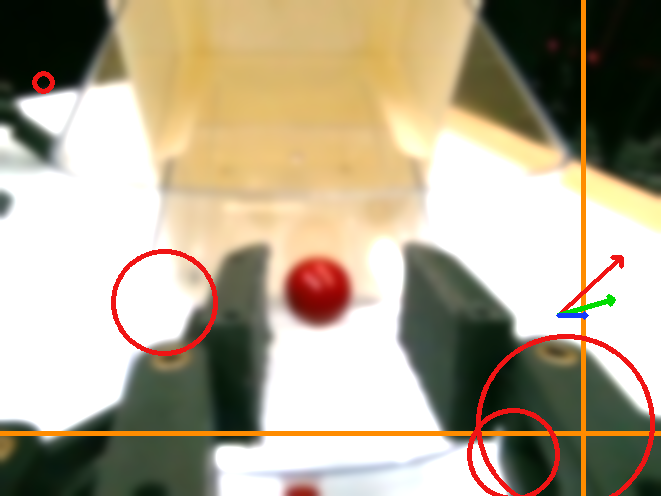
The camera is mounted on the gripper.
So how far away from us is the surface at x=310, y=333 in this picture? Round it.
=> 25 centimeters from the camera.
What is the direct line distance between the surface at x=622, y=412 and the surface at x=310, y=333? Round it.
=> My estimate is 20 centimeters.
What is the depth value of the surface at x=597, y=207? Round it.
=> The depth is 37 centimeters.
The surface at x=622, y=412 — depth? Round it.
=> It's 6 centimeters away.
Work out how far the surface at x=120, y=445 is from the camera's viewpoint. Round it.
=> Estimated at 5 centimeters.
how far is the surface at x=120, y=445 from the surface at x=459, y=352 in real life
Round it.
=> The distance is about 5 centimeters.
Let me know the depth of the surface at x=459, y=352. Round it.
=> Roughly 7 centimeters from the viewpoint.
